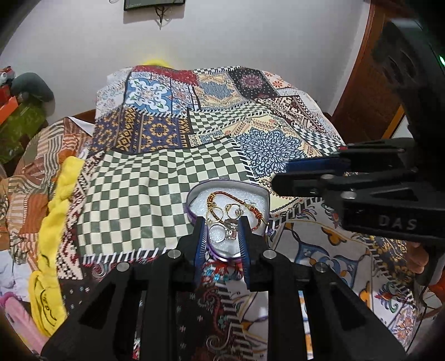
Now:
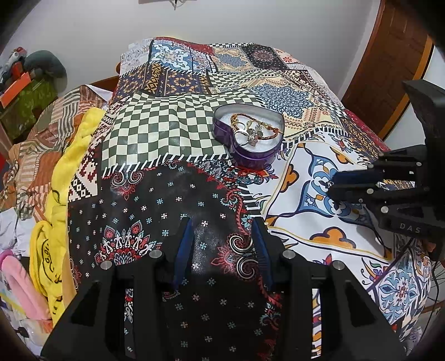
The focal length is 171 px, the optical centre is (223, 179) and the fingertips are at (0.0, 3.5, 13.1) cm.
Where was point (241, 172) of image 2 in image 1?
[219, 267]
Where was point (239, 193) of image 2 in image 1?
[216, 292]
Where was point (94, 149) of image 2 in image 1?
[71, 229]
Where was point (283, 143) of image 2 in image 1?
[269, 221]
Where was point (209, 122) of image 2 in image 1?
[184, 199]
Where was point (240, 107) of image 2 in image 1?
[218, 183]
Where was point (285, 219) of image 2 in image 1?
[259, 324]
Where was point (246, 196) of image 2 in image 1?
[224, 295]
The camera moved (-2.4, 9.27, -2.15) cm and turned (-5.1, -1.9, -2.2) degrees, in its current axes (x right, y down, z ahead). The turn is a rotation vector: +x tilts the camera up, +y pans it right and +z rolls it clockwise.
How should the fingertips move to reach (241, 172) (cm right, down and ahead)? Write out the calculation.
In image 1: (219, 267)
Lens distortion: too large to triangulate
Depth by eye ≈ 20.6 cm
Right of the camera = (x − centre x) × depth / focal length = (241 − 223) × 20.6 / 171 = 2.2 cm
Down from the camera = (y − centre y) × depth / focal length = (172 − 179) × 20.6 / 171 = -0.8 cm
From the fingertips = (right, down, depth) − fingertips = (2.2, -0.8, 20.6) − (0.0, 3.5, 13.1) = (2.2, -4.3, 7.5) cm
Between the fingers? no
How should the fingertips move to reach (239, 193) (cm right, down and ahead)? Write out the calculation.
In image 1: (216, 292)
Lens distortion: too large to triangulate
Depth by eye ≈ 18.9 cm
Right of the camera = (x − centre x) × depth / focal length = (239 − 223) × 18.9 / 171 = 1.8 cm
Down from the camera = (y − centre y) × depth / focal length = (193 − 179) × 18.9 / 171 = 1.5 cm
From the fingertips = (right, down, depth) − fingertips = (1.8, 1.5, 18.9) − (0.0, 3.5, 13.1) = (1.8, -2.0, 5.8) cm
Between the fingers? no
